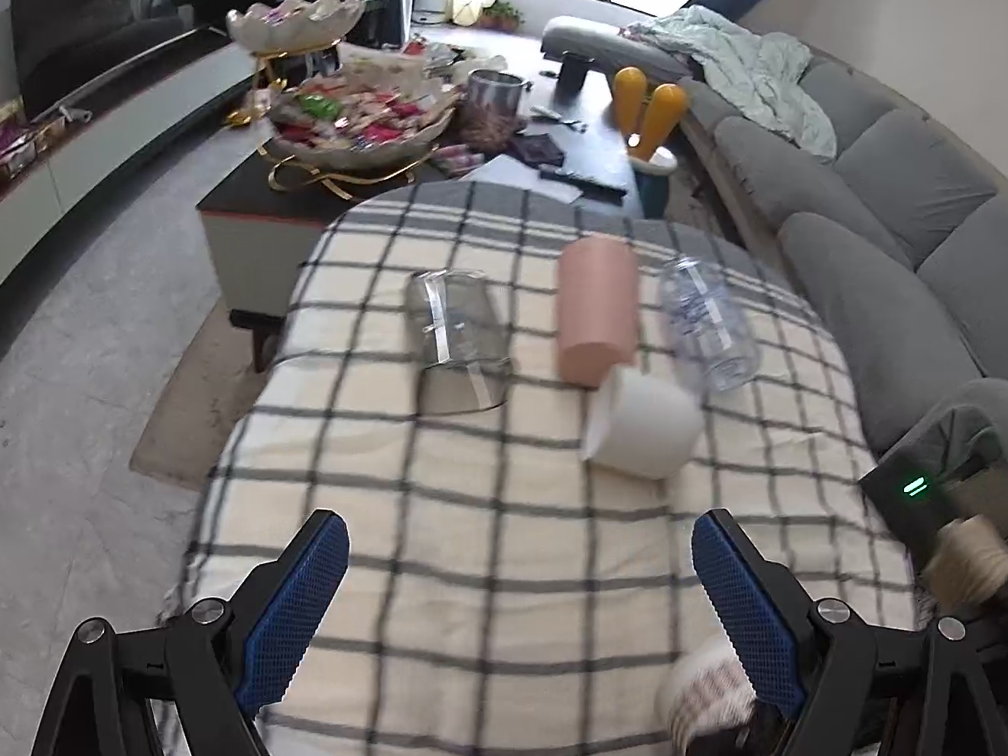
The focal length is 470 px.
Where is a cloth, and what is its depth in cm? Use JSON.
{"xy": [448, 556], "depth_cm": 26.6}
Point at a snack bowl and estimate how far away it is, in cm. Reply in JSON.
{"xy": [365, 121], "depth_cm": 57.8}
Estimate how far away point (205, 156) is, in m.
1.36
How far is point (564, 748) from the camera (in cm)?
20.5
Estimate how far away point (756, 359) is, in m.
0.35
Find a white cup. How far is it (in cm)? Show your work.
Position in the image: (643, 421)
Edges: (625, 475), (659, 376)
Size in the image = √((659 - 625)² + (475 - 376)²) = 105 px
Actual size ≈ 6.8 cm
Depth = focal length · actual size / size in the image = 470 · 6.8 / 105 = 30.4 cm
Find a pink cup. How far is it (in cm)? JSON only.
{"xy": [597, 320], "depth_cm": 33.4}
